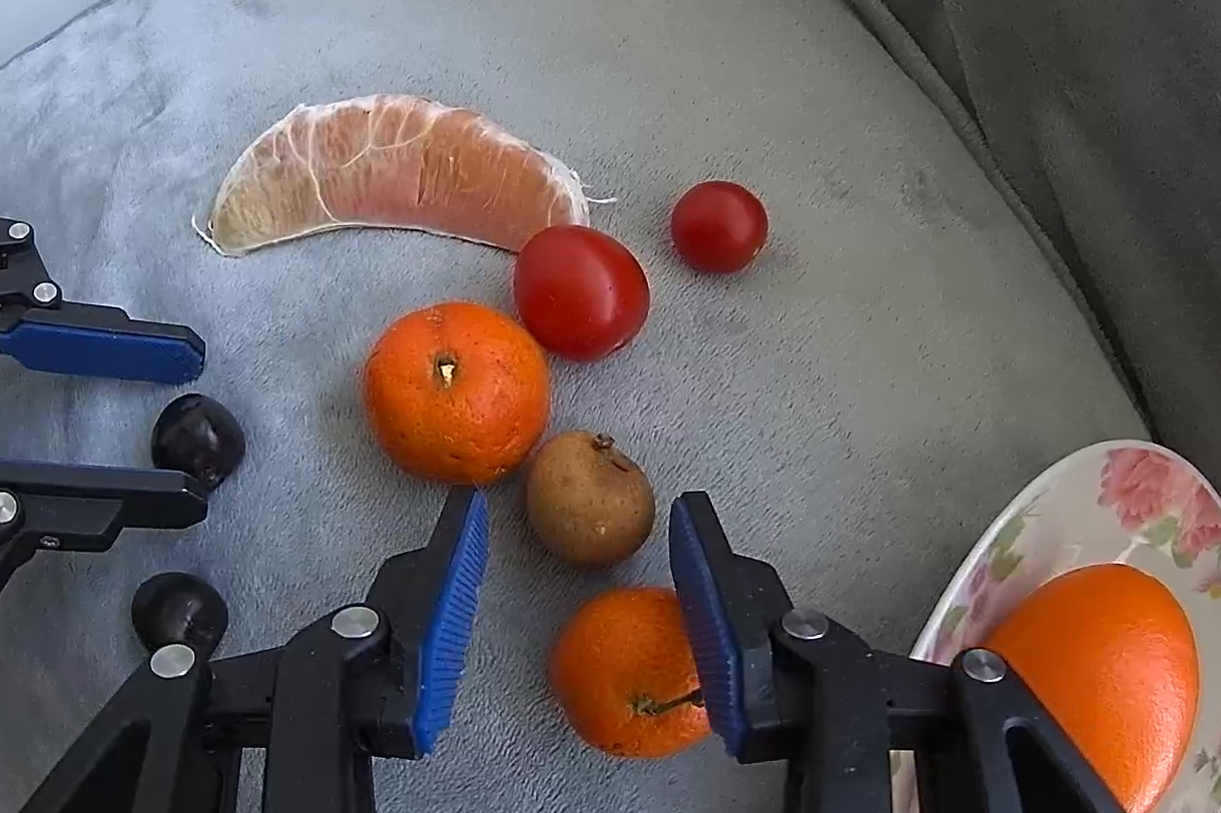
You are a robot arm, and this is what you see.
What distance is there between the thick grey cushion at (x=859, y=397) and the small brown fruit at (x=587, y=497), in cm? ~8.2 centimetres
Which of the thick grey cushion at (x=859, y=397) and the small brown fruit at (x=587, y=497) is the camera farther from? the thick grey cushion
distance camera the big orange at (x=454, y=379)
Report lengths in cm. ~11.9 centimetres
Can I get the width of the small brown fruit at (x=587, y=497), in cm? ~2.8 centimetres
